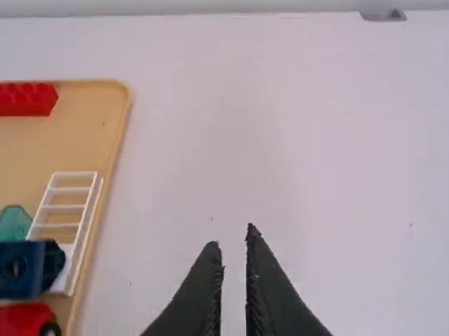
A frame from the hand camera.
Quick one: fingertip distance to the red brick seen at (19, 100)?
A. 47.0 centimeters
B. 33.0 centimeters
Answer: B
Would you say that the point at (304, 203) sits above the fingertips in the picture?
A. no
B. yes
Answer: B
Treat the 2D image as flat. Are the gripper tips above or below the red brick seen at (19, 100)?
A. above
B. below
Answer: B
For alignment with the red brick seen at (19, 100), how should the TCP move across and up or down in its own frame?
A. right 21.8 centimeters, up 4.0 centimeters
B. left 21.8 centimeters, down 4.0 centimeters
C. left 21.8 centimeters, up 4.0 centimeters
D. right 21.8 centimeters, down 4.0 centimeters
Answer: B
